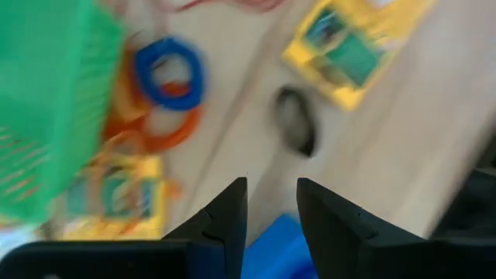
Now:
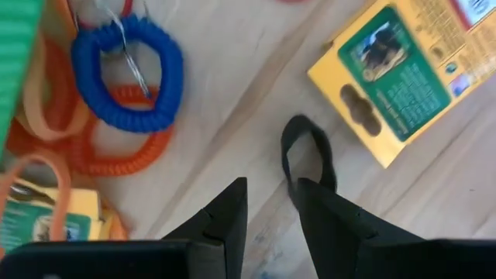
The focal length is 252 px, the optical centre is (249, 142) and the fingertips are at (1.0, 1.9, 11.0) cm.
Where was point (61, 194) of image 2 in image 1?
[135, 166]
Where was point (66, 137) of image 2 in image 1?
[138, 117]
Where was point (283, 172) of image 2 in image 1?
[280, 129]
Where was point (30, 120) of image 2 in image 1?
[119, 107]
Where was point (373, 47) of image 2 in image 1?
[323, 30]
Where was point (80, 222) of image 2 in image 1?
[147, 186]
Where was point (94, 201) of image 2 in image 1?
[155, 169]
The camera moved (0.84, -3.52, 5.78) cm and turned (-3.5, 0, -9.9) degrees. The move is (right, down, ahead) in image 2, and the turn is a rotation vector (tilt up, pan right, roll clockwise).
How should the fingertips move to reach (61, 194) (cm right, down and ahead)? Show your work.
Match in image 1: (135, 166)
Lens distortion: small
Corrected for the turn = (135, 166) rotated by (3.5, 0, 9.9) degrees = (134, 131)
Parallax in x = 134 - 61 = 73 px
Pixels from centre = 134 - 249 = -115 px
Depth = (focal length * move right - pixels from centre * move ahead) / parallax = (252 * 0.84 - (-115) * 5.78) / 73 = (211.68 - (-664.7)) / 73 = 876.38 / 73 = 12.0 cm
Right of the camera ≈ -9.1 cm
Down from the camera ≈ 2.6 cm
Offset = (right, down, depth) - fingertips = (-9.1, 2.6, 12.0) - (1.0, 1.9, 11.0) = (-10.1, 0.7, 1.0) cm
Between the fingers? no
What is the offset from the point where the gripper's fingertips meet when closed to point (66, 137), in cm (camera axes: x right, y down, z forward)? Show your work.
Match in image 1: (138, 117)
Lens distortion: small
Corrected for the turn = (138, 117) rotated by (3.5, 0, 9.9) degrees = (144, 82)
Parallax in x = 144 - 66 = 78 px
Pixels from centre = 144 - 249 = -105 px
Depth = (focal length * move right - pixels from centre * move ahead) / parallax = (252 * 0.84 - (-105) * 5.78) / 78 = (211.68 - (-606.9)) / 78 = 818.58 / 78 = 10.5 cm
Right of the camera ≈ -7.8 cm
Down from the camera ≈ -0.2 cm
Offset = (right, down, depth) - fingertips = (-7.8, -0.2, 10.5) - (1.0, 1.9, 11.0) = (-8.8, -2.1, -0.5) cm
Between the fingers? no
